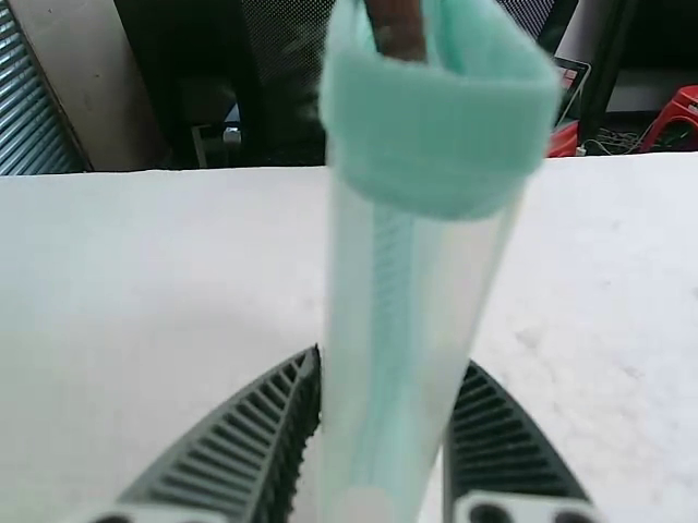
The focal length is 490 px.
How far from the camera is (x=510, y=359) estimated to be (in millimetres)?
279

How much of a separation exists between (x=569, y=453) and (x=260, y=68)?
62.4 cm

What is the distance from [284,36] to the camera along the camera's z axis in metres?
0.654

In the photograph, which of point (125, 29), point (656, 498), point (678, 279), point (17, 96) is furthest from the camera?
point (125, 29)

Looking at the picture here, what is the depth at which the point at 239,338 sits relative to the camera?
0.295m

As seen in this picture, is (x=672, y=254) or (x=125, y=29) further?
(x=125, y=29)

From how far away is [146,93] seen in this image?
1267 mm

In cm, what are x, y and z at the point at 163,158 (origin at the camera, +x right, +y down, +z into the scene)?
(-52.0, -29.3, 137.6)

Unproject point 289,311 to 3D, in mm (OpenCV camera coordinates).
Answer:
(-38, 30, 311)

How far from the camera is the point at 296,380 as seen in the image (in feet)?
0.382

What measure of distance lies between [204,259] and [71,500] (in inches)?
6.77

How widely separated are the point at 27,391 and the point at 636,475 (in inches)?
12.26

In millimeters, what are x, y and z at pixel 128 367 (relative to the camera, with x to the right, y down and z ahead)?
(-125, 59, 280)

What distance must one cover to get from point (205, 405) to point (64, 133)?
856mm

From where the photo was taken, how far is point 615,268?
33.7cm

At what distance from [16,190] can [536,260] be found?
0.432 metres

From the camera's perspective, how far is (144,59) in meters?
1.211

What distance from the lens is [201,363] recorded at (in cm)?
28.1

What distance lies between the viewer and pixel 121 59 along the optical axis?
113.0cm

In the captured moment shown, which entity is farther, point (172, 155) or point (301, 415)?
point (172, 155)

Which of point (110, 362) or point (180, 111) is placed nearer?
point (110, 362)

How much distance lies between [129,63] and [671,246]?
1199mm

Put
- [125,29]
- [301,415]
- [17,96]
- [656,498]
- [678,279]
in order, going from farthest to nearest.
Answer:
[125,29] > [17,96] > [678,279] > [656,498] > [301,415]
